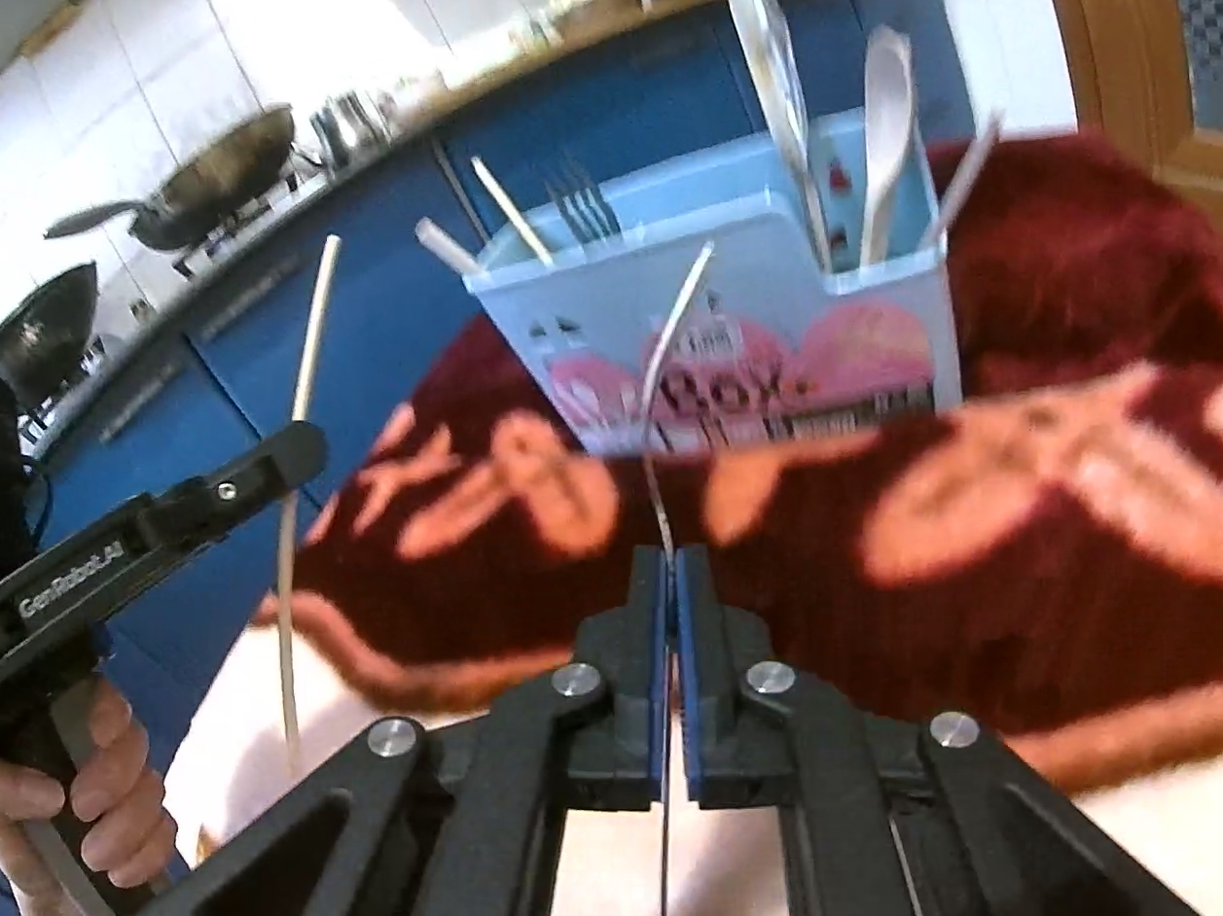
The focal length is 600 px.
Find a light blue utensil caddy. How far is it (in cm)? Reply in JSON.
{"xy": [783, 347], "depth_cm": 21.7}
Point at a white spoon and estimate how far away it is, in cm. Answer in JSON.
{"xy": [891, 88], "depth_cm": 17.8}
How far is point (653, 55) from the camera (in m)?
0.75
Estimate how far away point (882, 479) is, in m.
0.21
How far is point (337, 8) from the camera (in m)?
0.85
